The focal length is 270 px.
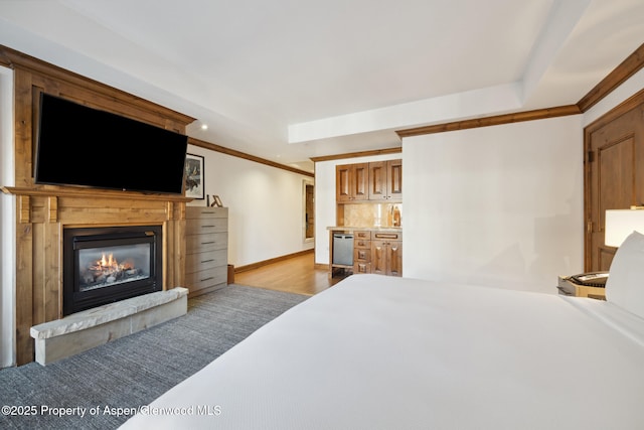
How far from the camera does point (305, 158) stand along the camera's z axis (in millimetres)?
5922

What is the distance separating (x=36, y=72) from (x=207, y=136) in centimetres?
214

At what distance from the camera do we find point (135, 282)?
2857mm

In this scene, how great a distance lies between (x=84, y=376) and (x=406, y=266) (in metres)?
3.63

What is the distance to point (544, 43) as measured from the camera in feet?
7.34

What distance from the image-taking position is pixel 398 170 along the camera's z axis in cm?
496

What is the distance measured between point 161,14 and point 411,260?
3.86 m

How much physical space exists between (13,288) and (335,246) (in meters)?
4.07

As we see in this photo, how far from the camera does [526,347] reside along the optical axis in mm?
959

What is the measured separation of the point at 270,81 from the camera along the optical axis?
3004 mm

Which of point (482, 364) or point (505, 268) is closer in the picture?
point (482, 364)

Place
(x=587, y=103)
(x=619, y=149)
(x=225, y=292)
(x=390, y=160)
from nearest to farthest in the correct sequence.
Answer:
(x=619, y=149)
(x=587, y=103)
(x=225, y=292)
(x=390, y=160)

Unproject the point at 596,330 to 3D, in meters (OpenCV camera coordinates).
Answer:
(1.14, 0.48, 1.11)

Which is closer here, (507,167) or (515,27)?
(515,27)

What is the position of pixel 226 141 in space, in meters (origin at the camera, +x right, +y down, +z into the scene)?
(-1.61, -1.24, 4.53)

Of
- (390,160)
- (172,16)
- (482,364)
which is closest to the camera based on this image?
(482,364)

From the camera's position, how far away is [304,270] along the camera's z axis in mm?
5516

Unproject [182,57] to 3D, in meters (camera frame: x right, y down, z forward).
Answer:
(-1.35, -1.52, 2.59)

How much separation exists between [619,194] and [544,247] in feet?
3.20

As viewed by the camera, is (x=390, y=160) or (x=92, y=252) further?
(x=390, y=160)

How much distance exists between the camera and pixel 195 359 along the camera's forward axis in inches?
84.1

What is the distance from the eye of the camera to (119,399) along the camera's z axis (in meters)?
1.68

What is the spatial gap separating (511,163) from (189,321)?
13.9 feet
